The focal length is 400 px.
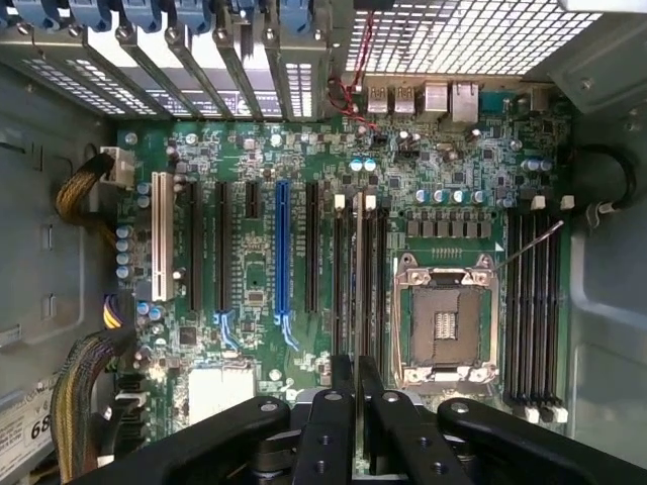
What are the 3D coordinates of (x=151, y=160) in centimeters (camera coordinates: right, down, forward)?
(-12.0, -6.1, 27.6)

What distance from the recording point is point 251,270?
0.281 meters

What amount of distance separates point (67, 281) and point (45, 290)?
0.063 feet

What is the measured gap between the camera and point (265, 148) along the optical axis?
0.278 m

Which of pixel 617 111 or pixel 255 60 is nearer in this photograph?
pixel 255 60

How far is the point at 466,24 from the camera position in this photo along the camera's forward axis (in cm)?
16.8

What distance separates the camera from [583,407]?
0.273 meters

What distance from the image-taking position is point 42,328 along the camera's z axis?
21.3 centimetres

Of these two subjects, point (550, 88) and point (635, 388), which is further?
point (550, 88)

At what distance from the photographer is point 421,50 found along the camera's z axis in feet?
0.666

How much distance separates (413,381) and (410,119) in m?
0.184

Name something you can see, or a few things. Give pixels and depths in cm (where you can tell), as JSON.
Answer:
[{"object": "square socket", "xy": [446, 323], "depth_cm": 28.3}, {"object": "ram", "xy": [361, 302]}]

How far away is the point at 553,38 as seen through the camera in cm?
18.5

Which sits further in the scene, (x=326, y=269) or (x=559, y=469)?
(x=326, y=269)

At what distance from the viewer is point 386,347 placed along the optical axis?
28.2 centimetres

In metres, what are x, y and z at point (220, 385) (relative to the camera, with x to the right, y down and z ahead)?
(-0.071, 0.097, 0.277)

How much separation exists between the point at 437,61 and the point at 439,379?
0.208 m

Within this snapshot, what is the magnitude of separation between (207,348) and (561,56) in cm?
27.9
